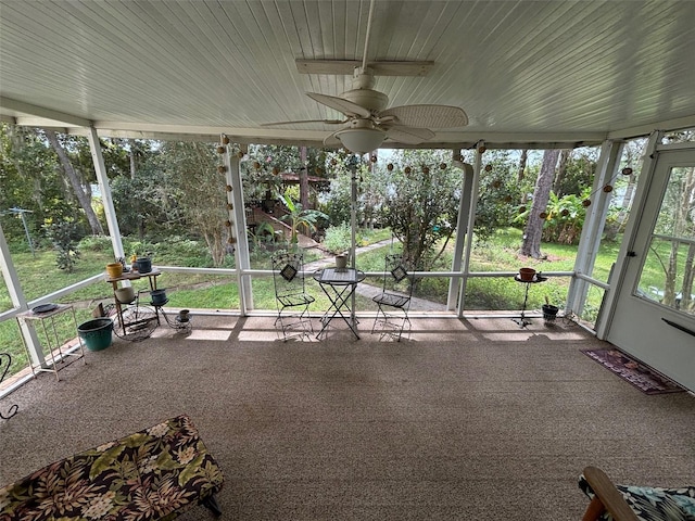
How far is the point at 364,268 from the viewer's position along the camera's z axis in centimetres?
446

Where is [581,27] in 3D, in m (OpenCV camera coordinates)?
(1.01, -1.00, 1.27)

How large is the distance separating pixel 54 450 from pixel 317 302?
10.4 ft

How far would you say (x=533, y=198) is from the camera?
4922mm

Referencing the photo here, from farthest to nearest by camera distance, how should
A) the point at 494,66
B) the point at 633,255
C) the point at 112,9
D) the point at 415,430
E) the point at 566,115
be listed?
1. the point at 633,255
2. the point at 566,115
3. the point at 415,430
4. the point at 494,66
5. the point at 112,9

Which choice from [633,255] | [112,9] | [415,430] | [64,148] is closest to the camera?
[112,9]

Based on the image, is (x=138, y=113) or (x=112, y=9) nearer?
(x=112, y=9)

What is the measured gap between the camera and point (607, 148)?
3.64 meters

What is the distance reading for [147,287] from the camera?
15.2 feet

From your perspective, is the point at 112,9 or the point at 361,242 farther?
the point at 361,242

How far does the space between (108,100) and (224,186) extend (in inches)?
72.0

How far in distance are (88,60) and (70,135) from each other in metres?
2.95

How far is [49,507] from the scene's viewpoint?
139 cm

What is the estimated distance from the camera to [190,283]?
4.93 m

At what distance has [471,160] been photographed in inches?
159

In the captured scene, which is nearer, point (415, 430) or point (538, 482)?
point (538, 482)

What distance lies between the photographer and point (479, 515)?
171 cm

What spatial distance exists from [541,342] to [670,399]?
1133mm

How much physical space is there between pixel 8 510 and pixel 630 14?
3.41 m

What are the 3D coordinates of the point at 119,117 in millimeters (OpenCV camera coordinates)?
(-2483, -1558, 3221)

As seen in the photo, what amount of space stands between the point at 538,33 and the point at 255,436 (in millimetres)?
2943

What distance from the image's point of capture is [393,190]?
174 inches

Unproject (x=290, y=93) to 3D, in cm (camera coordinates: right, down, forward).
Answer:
(-43, -126, 223)
